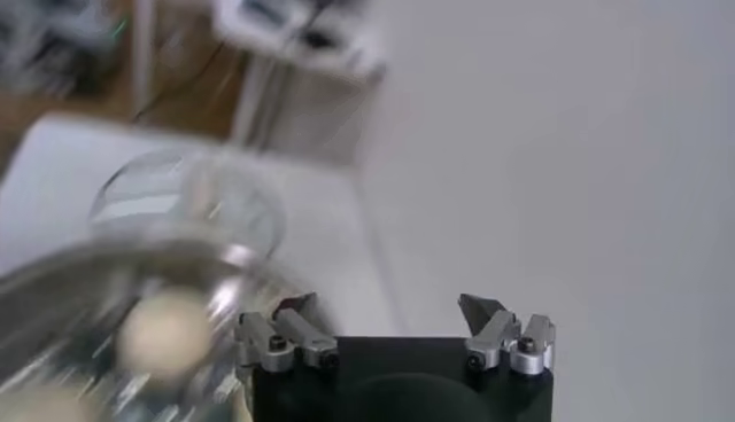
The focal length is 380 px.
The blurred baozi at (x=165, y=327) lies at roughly 35.0 cm from the camera.
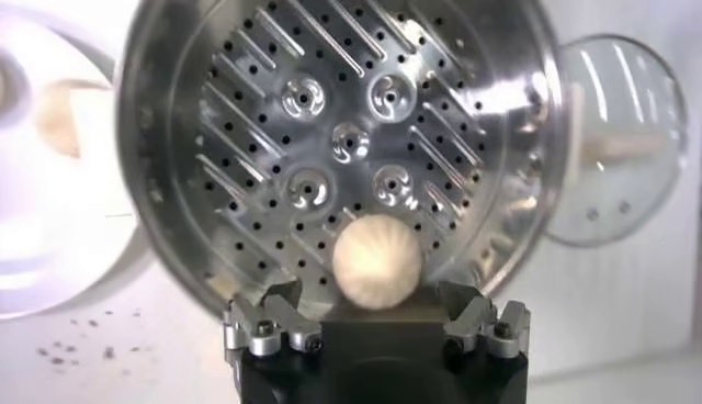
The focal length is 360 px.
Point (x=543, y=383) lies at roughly 53.5 cm from the camera.
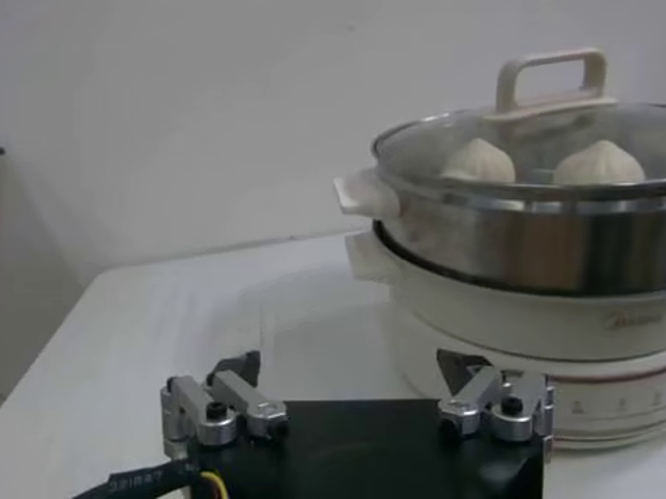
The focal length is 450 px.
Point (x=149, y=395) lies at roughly 45.7 cm from the camera.
